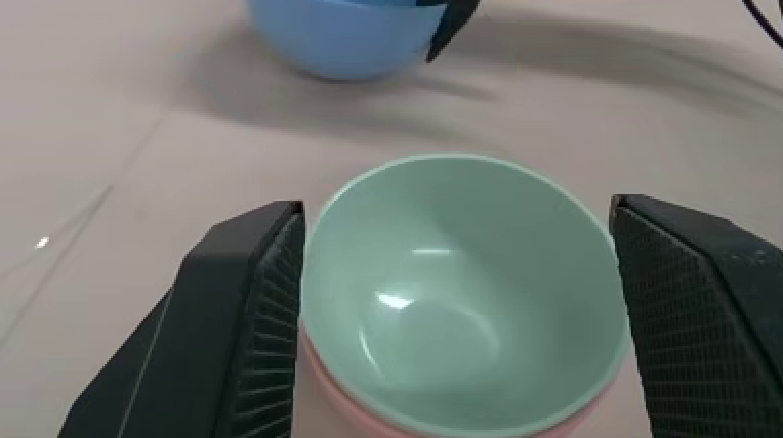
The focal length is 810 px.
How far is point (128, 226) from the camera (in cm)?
42.4
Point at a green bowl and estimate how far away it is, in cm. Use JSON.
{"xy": [464, 310], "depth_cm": 38.2}
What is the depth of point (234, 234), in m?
0.086
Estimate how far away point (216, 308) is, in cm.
7.1
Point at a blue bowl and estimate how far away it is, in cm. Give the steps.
Position in the image: (306, 7)
Edge pixels: (253, 17), (439, 17)
Span in pixels = 439 - 253 = 186 px
Actual span ≈ 11.2 cm
Depth = focal length · actual span / span in pixels = 810 · 11.2 / 186 = 48.8 cm
